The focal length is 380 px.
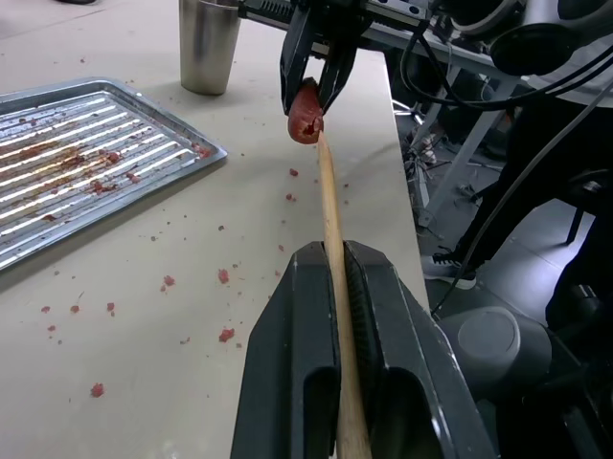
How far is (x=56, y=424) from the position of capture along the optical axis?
146 millimetres

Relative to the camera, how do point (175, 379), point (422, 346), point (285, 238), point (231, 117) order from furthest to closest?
1. point (231, 117)
2. point (285, 238)
3. point (175, 379)
4. point (422, 346)

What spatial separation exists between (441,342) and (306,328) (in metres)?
0.024

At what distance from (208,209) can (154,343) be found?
10.5cm

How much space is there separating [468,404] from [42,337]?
0.185 m

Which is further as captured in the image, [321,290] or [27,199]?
[27,199]

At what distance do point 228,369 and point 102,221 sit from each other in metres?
0.122

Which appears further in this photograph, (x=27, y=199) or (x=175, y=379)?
(x=27, y=199)

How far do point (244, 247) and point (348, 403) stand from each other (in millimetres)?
184

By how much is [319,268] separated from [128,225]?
191 mm

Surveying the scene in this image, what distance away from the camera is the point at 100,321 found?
183 mm

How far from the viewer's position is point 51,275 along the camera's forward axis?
0.193 meters

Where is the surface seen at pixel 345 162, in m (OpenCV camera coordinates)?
(0.038, -0.067, 0.365)

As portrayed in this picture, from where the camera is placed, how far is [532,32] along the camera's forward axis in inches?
11.86

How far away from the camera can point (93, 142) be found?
281 millimetres

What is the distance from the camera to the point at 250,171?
30.9cm

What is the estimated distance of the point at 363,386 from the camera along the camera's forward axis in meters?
0.067

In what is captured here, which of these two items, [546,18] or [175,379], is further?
[546,18]

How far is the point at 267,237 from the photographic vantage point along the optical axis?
255mm

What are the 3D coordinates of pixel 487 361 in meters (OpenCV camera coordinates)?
(0.179, 0.129, 0.369)

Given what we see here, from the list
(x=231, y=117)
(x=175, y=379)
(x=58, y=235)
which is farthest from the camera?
(x=231, y=117)

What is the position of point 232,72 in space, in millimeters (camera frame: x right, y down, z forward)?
(-91, -199, 467)

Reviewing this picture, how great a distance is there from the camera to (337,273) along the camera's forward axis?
0.285 ft
